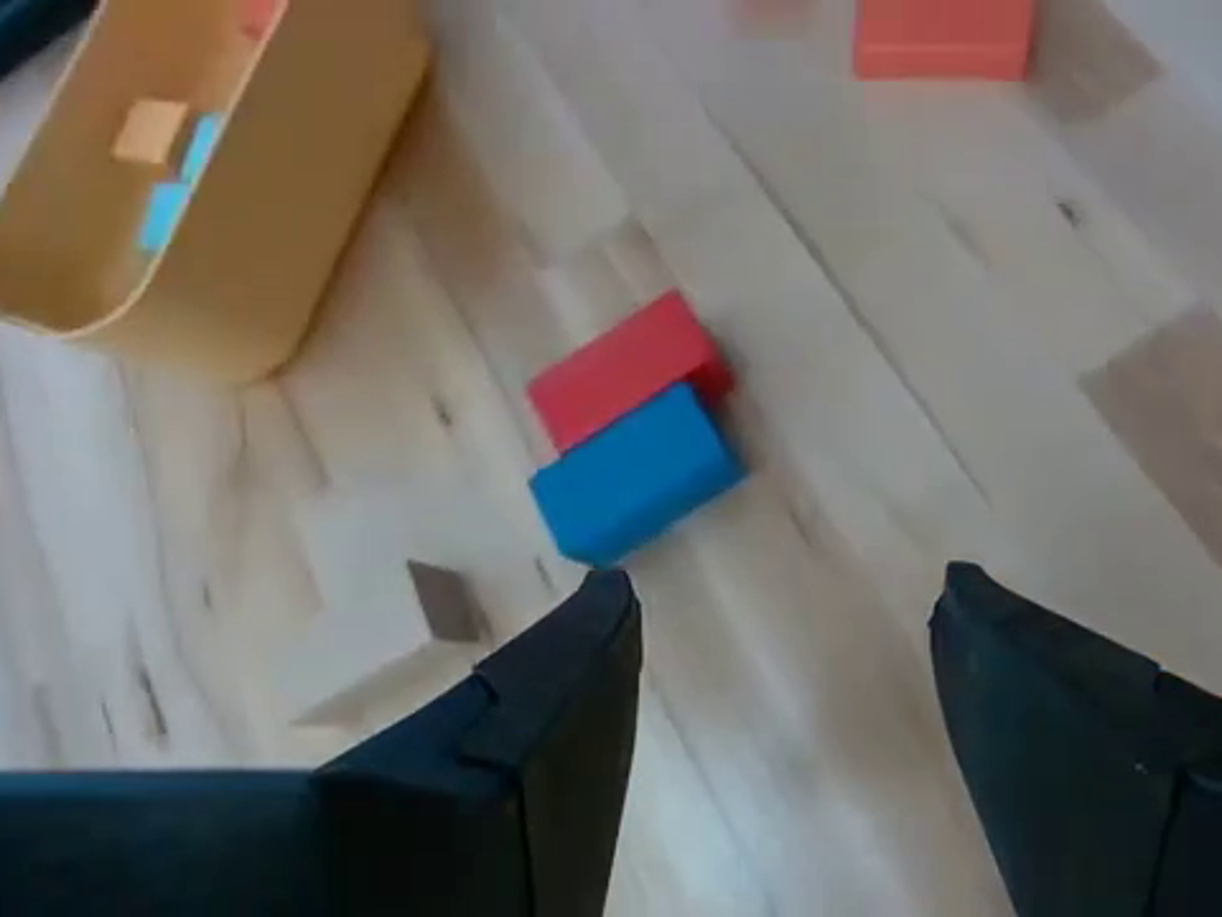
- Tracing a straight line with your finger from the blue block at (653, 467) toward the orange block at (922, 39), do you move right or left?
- Right.
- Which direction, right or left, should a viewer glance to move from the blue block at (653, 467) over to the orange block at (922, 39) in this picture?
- Right.
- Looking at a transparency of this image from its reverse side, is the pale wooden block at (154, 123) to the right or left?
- Right.
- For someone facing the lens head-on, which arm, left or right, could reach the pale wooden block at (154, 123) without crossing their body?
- Right.
